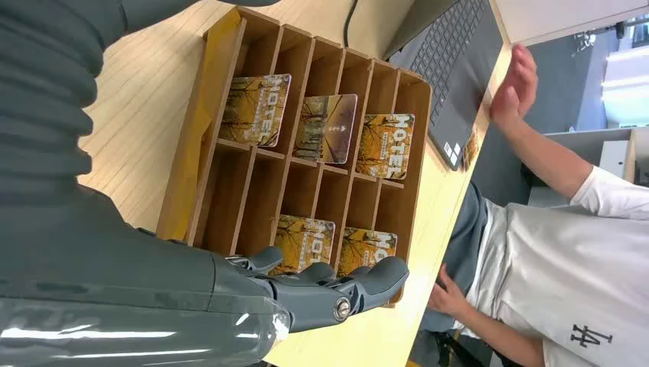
Compute the depth of point (348, 81) in camera coordinates.
A: 29.5 cm
B: 19.5 cm
Answer:
A
Compute the depth of point (189, 86) in camera coordinates.
A: 52.3 cm
B: 25.9 cm
C: 105.6 cm
D: 12.8 cm
Answer:
B
Compute the depth of point (335, 59) in camera coordinates.
A: 7.9 cm
B: 27.7 cm
C: 14.8 cm
Answer:
B
Estimate the distance that separates point (189, 86) and point (348, 81).
A: 12.9 cm
B: 6.1 cm
Answer:
A
